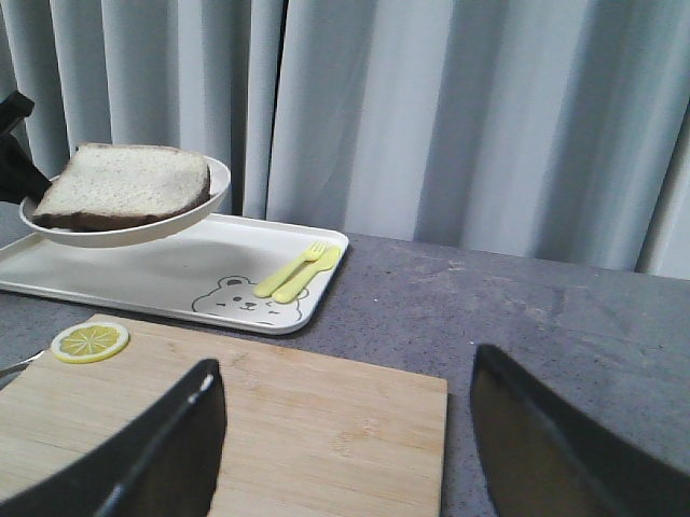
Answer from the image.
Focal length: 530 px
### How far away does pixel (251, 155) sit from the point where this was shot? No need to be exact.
Pixel (251, 155) is at a depth of 0.77m.

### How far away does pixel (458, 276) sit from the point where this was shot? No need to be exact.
Pixel (458, 276) is at a depth of 0.67m.

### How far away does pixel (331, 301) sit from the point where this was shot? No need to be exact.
Pixel (331, 301) is at a depth of 0.58m.

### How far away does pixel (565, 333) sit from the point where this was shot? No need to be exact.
Pixel (565, 333) is at a depth of 0.56m.

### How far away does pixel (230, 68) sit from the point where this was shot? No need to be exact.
Pixel (230, 68) is at a depth of 0.75m.

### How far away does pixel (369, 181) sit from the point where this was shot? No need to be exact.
Pixel (369, 181) is at a depth of 0.78m.

